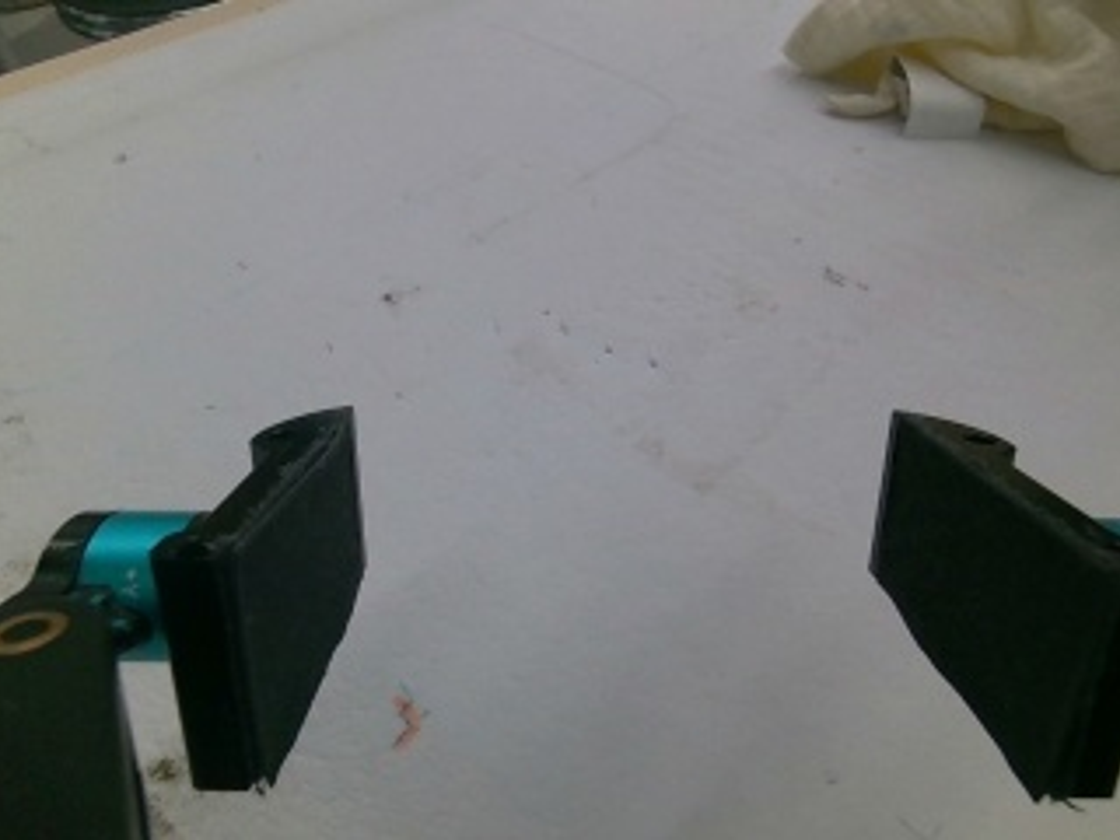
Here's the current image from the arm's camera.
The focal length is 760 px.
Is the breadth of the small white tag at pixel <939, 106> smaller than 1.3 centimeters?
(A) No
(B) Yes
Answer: A
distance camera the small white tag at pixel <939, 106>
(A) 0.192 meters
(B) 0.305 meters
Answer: B
